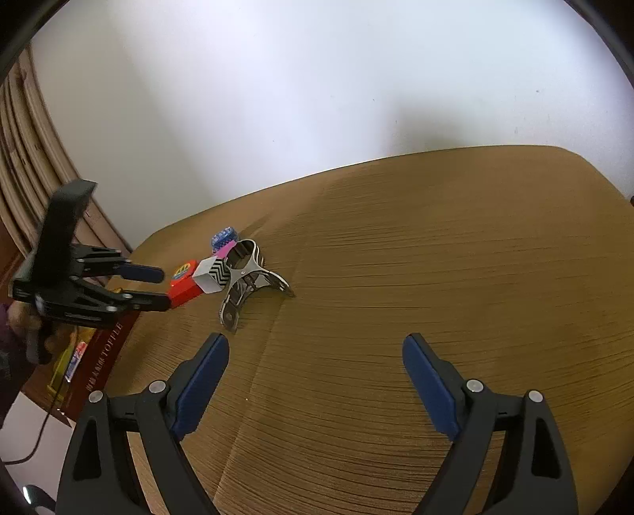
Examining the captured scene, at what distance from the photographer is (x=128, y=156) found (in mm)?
528

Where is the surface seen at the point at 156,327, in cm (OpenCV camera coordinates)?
(-22.0, 8.4, 28.8)

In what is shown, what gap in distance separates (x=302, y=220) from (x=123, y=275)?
0.778 ft

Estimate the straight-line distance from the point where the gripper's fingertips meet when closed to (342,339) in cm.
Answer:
5.0

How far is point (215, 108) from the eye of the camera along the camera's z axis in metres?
0.393

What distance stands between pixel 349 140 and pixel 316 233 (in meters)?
0.221

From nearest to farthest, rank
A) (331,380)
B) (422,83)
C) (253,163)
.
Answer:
(331,380), (422,83), (253,163)

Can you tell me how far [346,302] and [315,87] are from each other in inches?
14.19

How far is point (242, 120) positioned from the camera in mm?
405

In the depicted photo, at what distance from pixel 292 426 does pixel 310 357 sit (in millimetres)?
53

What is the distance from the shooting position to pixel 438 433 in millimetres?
98

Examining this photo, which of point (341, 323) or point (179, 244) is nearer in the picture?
point (341, 323)

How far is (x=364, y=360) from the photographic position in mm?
152

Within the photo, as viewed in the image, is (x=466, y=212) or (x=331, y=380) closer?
(x=331, y=380)

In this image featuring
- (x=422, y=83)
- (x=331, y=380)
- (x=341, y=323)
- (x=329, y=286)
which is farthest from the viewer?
(x=422, y=83)

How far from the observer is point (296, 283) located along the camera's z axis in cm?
23.6

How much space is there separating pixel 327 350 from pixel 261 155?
42.5 cm

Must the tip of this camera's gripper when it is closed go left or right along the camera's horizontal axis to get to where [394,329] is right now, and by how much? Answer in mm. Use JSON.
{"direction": "right", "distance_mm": 56}

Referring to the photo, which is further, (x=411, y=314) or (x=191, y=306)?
(x=191, y=306)

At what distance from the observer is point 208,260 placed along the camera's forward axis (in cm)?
28.3

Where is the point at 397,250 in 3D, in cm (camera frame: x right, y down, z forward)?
(7.8, -1.5, 21.3)

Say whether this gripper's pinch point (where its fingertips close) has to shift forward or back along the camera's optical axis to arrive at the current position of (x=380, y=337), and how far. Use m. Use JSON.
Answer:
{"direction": "forward", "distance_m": 0.030}

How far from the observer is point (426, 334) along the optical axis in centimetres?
14.6

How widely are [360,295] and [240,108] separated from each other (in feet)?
1.389

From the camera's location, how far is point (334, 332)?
178mm

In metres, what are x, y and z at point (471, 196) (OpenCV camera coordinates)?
(0.179, -0.081, 0.223)

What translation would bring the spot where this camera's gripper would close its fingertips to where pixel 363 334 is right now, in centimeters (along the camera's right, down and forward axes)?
(3.5, 1.1, 3.8)
